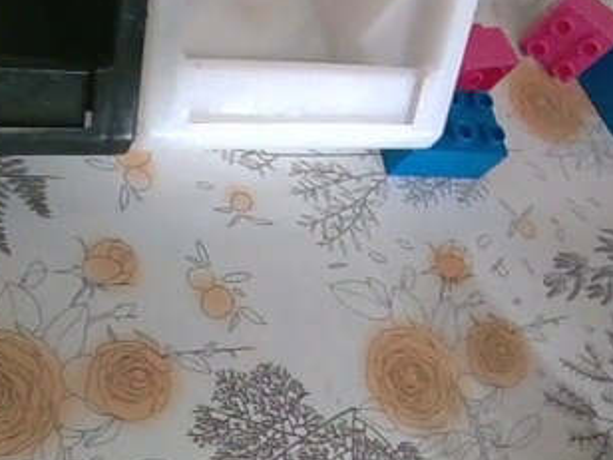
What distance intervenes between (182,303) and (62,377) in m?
0.049

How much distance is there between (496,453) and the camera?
288mm

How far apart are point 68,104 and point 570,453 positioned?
222 mm

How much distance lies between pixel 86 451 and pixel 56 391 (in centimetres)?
2.0

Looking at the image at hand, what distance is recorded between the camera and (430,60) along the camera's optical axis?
0.290 metres

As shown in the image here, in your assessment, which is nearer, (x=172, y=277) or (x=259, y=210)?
(x=172, y=277)

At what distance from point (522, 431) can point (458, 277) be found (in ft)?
0.206

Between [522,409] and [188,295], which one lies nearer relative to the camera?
[188,295]

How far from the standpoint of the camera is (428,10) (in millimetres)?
289

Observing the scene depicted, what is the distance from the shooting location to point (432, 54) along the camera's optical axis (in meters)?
0.289

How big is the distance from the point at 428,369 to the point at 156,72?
0.145 meters

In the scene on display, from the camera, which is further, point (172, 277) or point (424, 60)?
point (424, 60)

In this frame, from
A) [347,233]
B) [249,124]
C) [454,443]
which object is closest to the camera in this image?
[249,124]

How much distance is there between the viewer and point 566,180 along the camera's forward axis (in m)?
0.376

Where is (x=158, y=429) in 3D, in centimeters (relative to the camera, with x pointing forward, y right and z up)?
(23.1, -4.5, -6.1)

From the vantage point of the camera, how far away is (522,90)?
39.2 cm

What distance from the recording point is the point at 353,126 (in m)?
0.280

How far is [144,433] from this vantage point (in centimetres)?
22.9

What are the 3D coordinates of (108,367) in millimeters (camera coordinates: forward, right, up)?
(233, -61, -43)

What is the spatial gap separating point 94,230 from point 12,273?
1.27 inches

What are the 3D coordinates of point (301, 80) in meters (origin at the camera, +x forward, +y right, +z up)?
(0.264, -0.003, 0.049)

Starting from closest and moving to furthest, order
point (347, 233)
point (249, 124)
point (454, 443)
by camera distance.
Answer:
point (249, 124) → point (454, 443) → point (347, 233)

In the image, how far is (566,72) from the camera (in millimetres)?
405
